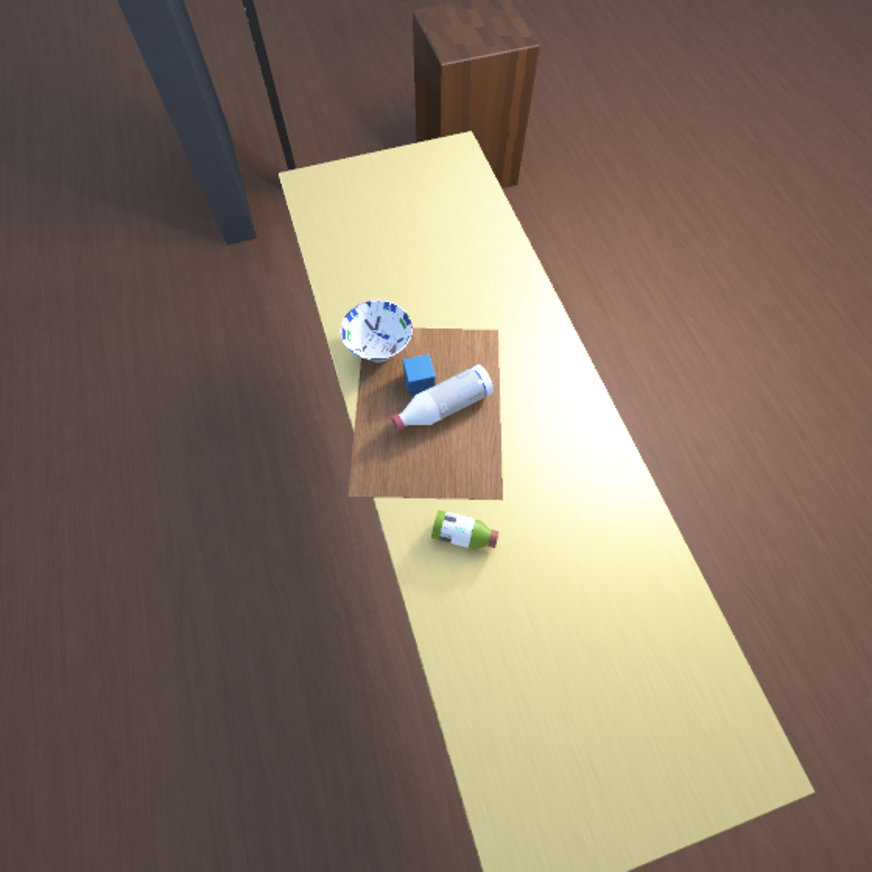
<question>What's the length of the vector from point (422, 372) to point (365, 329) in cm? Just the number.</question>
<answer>18</answer>
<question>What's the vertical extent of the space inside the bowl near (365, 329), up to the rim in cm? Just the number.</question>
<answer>6</answer>
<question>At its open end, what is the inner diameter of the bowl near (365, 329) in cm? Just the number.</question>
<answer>14</answer>
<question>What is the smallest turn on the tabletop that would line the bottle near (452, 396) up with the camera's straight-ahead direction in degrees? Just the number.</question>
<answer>60</answer>
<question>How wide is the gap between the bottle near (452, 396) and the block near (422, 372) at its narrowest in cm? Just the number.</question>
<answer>1</answer>
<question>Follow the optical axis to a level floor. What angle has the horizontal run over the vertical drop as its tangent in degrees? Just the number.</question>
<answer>25</answer>
